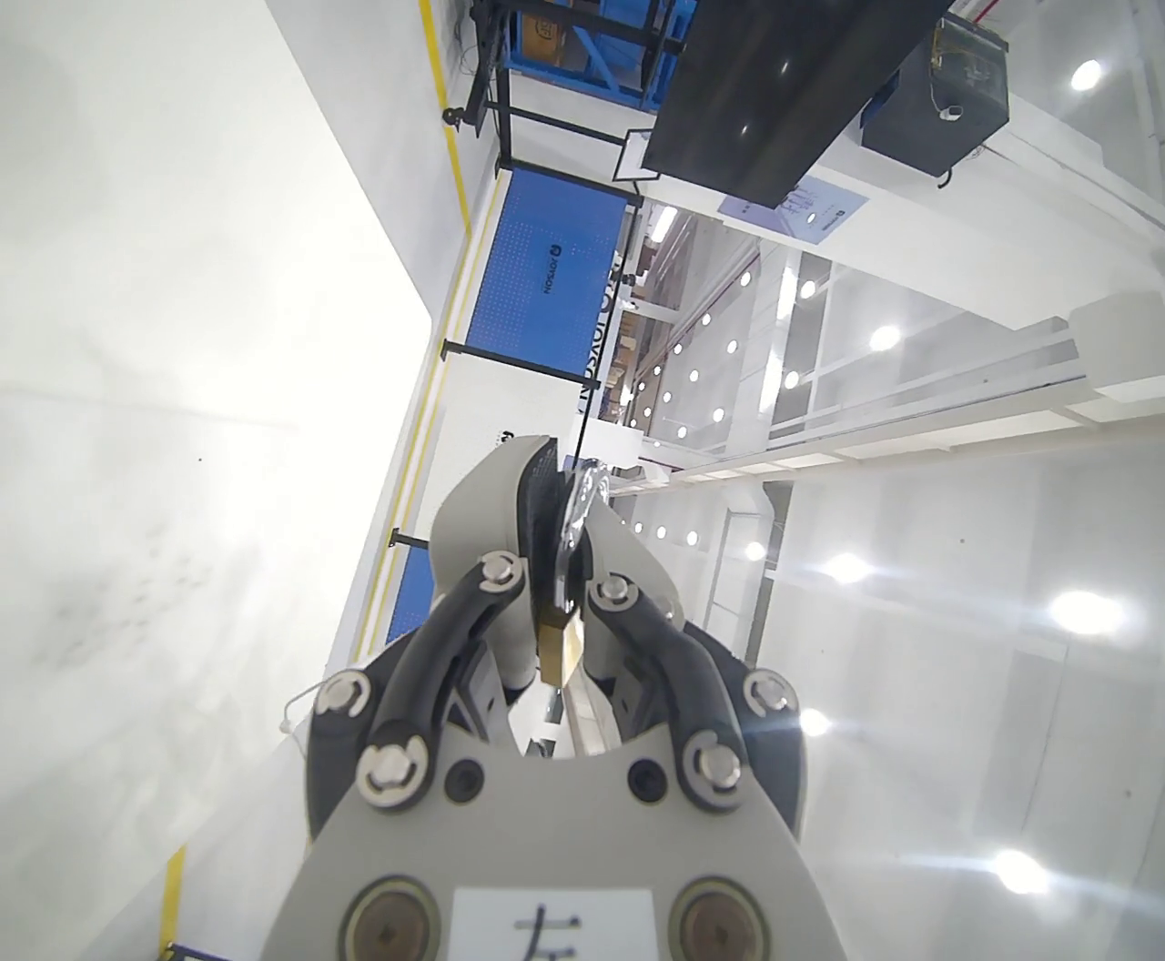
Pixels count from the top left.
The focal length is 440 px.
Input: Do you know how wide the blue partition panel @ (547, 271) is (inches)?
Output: 35.7 in
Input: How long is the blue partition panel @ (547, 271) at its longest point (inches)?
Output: 56.0 in
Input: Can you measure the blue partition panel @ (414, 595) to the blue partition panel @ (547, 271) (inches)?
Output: 105.4 in
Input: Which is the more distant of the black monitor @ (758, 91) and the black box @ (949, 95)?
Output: The black box
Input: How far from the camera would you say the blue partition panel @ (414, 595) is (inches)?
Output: 130.6 in
